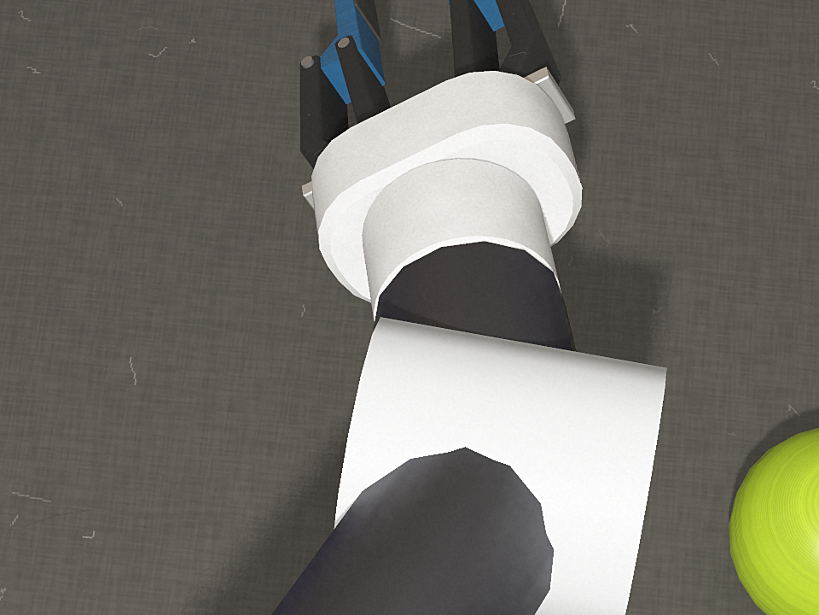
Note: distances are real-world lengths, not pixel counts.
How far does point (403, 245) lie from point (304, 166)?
0.257m

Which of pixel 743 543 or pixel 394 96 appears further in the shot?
pixel 394 96

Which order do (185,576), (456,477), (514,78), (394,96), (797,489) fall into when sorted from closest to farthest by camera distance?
(456,477), (514,78), (797,489), (185,576), (394,96)

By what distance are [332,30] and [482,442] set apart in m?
0.389

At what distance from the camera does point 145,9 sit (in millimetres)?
1070

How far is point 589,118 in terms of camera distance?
1.050 meters

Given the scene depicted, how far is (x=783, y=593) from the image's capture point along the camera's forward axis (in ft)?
3.013

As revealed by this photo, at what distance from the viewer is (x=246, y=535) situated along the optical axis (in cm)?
98.3

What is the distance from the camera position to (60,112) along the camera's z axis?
105.2 centimetres

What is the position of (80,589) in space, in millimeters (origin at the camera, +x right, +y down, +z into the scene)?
(-125, 107, 975)

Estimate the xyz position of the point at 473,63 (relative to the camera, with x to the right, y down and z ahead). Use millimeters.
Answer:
(21, -82, 864)

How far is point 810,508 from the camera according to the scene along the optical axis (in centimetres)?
91.1

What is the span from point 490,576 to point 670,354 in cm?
33.9

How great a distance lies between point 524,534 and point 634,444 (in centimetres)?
4.1

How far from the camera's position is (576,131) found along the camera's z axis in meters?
1.048

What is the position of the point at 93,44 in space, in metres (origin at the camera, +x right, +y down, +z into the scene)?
(-0.131, -0.109, 1.064)

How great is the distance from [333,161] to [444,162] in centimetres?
4.5

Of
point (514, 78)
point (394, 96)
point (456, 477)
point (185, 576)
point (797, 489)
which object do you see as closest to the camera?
point (456, 477)

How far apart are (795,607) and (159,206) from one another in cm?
30.5

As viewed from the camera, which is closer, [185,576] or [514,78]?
[514,78]

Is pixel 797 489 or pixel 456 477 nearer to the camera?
pixel 456 477

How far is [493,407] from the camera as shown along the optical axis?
28.19 inches

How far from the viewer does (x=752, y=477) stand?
93.6cm
